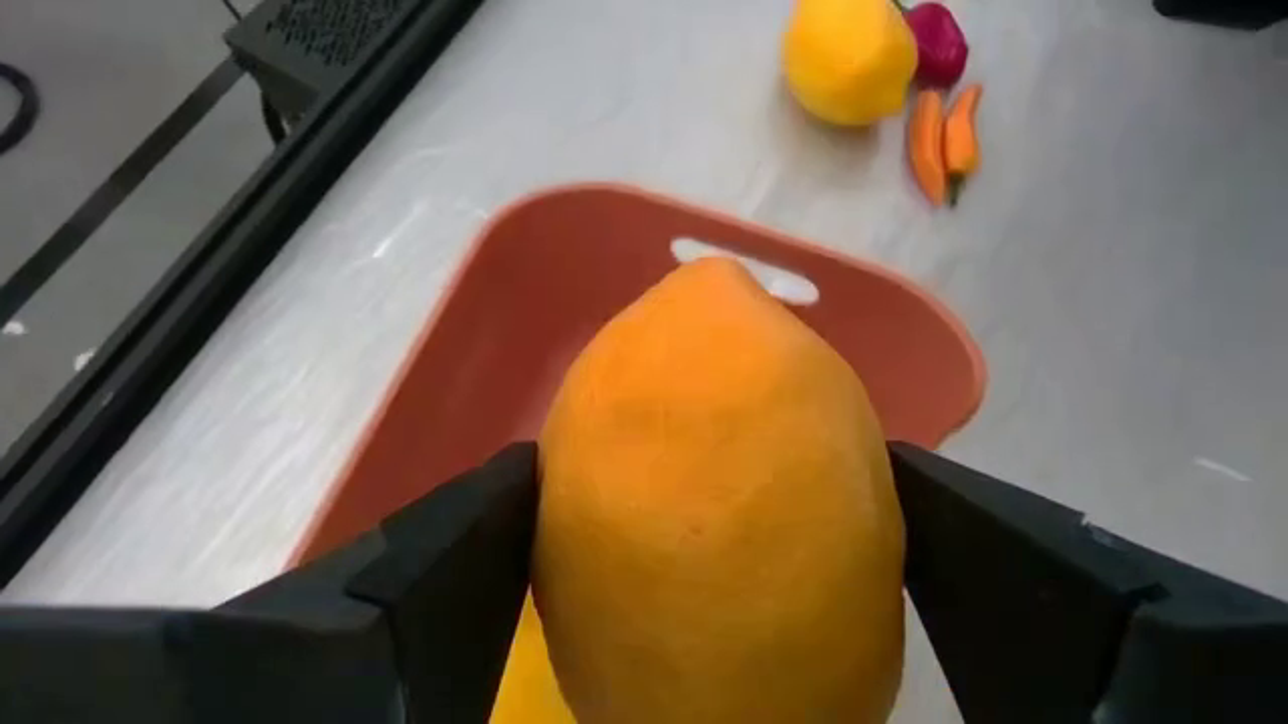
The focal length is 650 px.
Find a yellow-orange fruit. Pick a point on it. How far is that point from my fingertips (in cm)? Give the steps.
Where the fingertips would meet: at (709, 483), depth ≈ 11.0 cm
Yellow-orange fruit: at (713, 505), depth ≈ 7.9 cm
Ahead = object depth - fingertip depth = 7.9 - 11.0 = -3.1 cm
Right of the fingertips ≈ -0.2 cm
Down from the fingertips ≈ -0.3 cm
Straight-line distance = √(ahead² + right² + down²) = √((-3.1)² + (-0.2)² + (-0.3)²) = 3.1 cm
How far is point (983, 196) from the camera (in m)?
0.276
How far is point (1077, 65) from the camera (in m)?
0.302
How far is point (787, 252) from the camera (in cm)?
18.2
